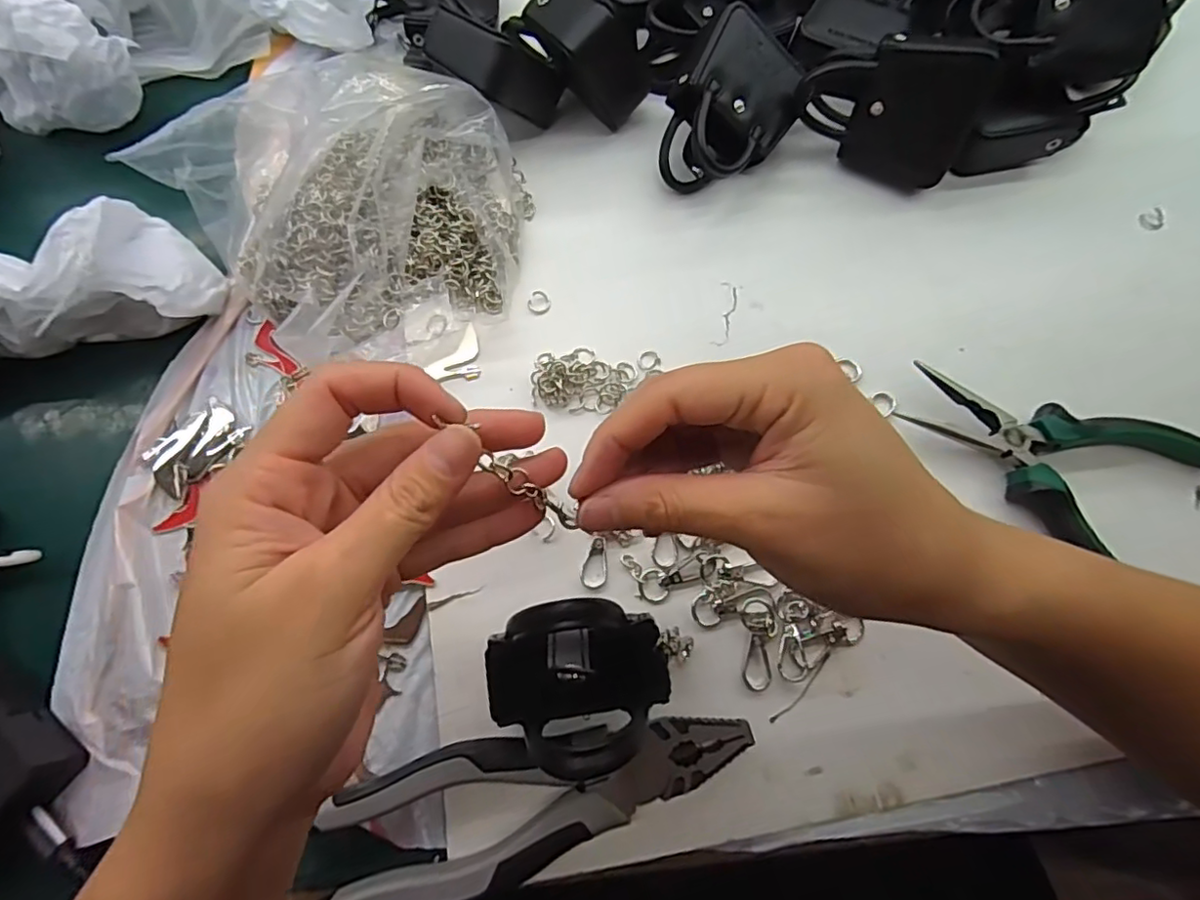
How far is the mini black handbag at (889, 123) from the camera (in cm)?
35.3
